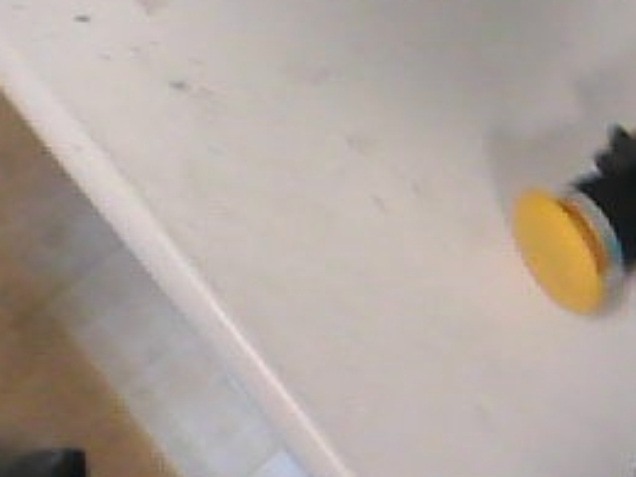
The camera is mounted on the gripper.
Measured from the camera, point (426, 23) is 39.5 cm away.
Comparing how far point (6, 385) and point (174, 277) are from the camera, the farther is point (6, 385).
From the viewpoint of this photo, point (338, 192) is 37.7 cm away.
The distance from the camera to point (8, 13) is 39.7 cm.
Relative to the camera, point (302, 316) sits at a depth of 36.6 cm.
